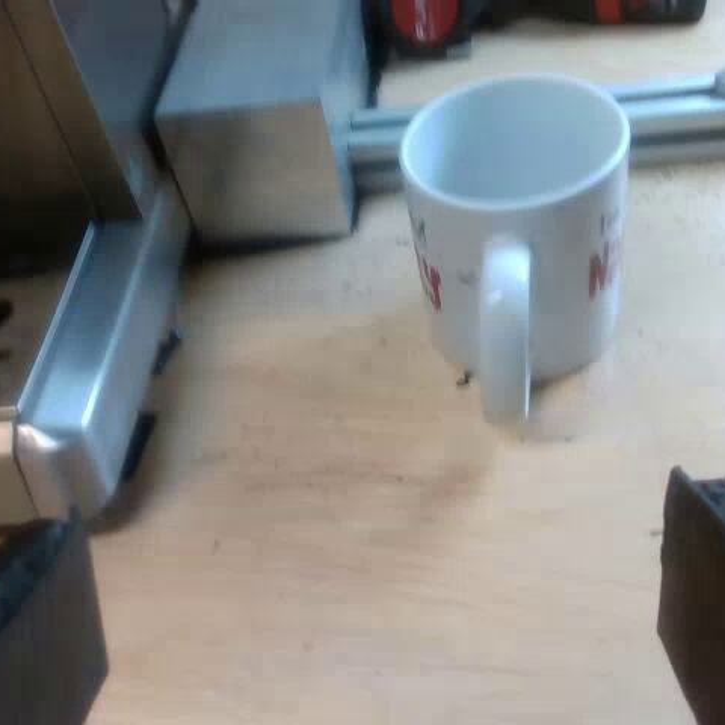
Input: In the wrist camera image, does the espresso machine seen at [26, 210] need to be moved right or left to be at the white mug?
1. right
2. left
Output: 1
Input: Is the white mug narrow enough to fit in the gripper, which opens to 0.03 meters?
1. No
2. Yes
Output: 1
